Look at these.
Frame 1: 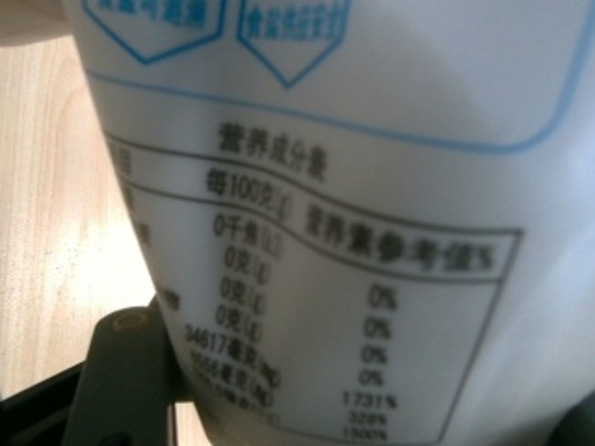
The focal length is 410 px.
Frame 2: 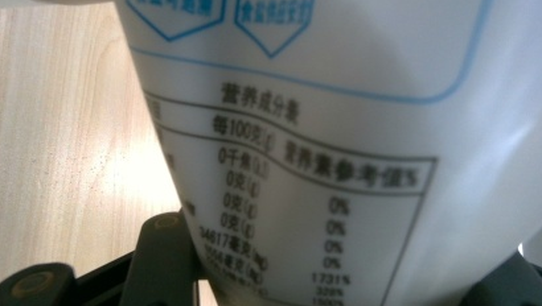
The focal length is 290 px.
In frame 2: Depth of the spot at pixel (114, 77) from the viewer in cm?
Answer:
approx. 19.3 cm
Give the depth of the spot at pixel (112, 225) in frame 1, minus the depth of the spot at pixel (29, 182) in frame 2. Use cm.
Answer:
7.6 cm
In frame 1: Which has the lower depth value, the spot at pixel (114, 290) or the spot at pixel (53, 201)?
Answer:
the spot at pixel (53, 201)
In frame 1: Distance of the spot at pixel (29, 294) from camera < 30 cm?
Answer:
yes
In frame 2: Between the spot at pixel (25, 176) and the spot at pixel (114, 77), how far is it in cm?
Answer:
approx. 8.7 cm
